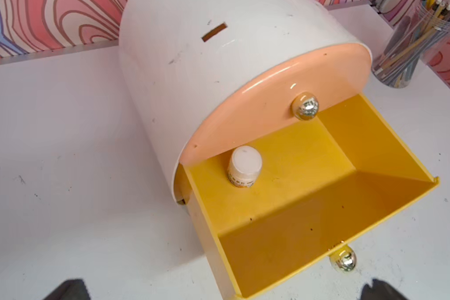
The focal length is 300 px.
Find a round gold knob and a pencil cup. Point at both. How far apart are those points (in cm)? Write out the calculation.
Round gold knob: pixel (304, 104), depth ≈ 24.9 cm
Pencil cup: pixel (422, 30), depth ≈ 51.4 cm
Gap in the image plane ≈ 31.1 cm
Depth gap = 51.4 - 24.9 = 26.5 cm
Distance = √(gap in the image plane² + depth gap²) = √(31.1² + 26.5²) = 40.9 cm
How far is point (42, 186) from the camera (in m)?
0.391
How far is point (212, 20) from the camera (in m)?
0.248
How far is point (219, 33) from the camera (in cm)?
24.1
